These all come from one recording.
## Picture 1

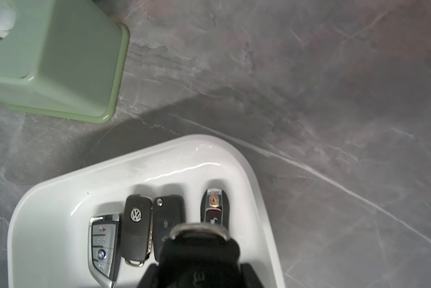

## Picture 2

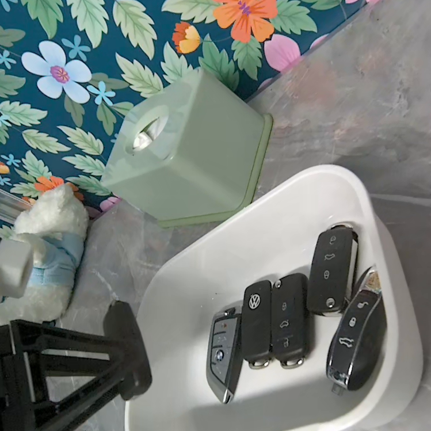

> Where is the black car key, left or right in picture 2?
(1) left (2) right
2
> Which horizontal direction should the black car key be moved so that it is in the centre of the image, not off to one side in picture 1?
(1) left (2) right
2
